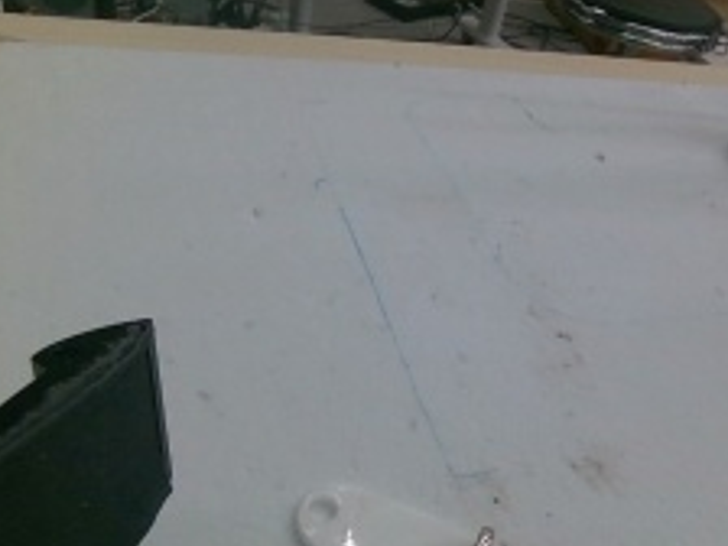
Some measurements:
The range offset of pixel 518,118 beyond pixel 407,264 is 0.108 metres.
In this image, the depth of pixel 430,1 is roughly 2.319 metres.
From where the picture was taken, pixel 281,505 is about 0.179 metres away.
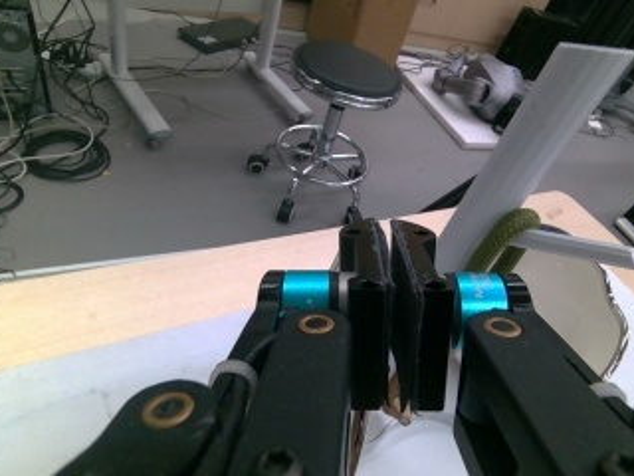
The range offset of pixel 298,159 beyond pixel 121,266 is 1.164 metres.
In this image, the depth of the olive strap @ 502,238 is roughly 0.153 metres.
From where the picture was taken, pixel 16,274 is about 1.030 metres away.
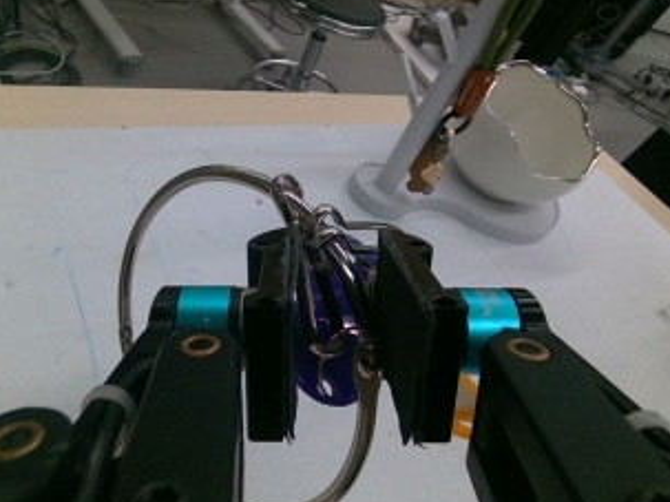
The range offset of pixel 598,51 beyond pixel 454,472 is 3.155 metres.
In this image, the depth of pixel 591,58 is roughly 3.402 metres.
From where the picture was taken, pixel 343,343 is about 0.101 metres away.
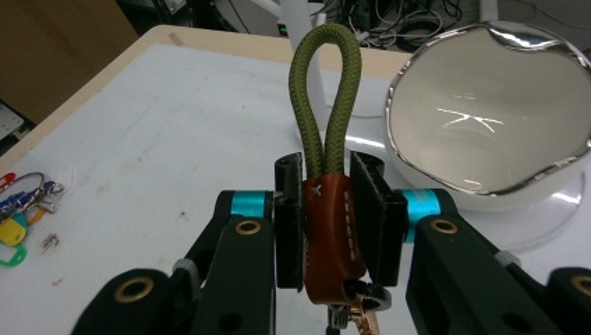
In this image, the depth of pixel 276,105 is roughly 0.379 metres.
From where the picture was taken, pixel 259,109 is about 0.381 metres away.
